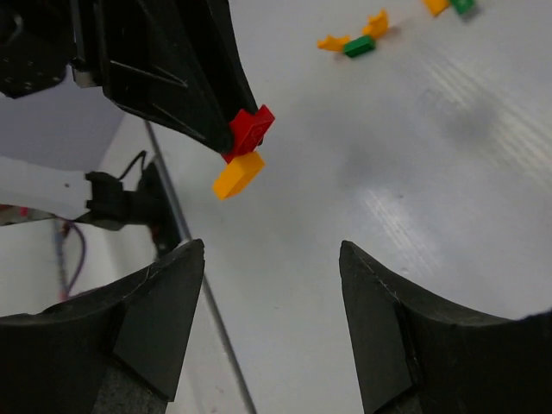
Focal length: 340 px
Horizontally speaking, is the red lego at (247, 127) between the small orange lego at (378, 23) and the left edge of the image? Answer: yes
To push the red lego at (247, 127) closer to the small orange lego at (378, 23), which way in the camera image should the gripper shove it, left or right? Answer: right
